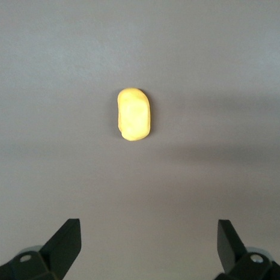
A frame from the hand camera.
The potato at pixel [134, 114], relative to the gripper: left side or right side?
left
Need depth of the potato at pixel [134, 114] from the camera. Round it.
38 cm
